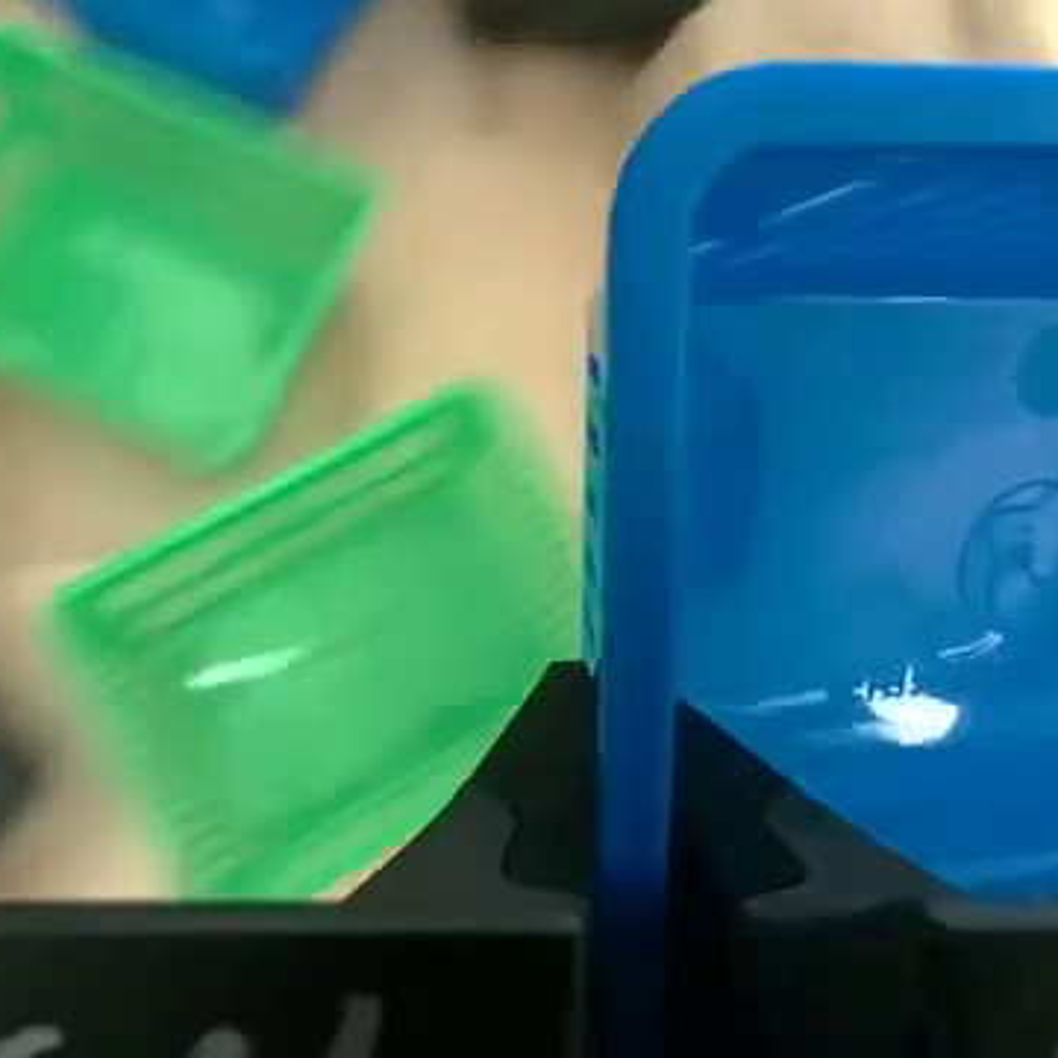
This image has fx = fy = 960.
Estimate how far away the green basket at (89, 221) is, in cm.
34.4
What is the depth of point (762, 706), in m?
0.165
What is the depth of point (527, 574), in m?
0.354
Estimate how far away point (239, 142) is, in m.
0.334
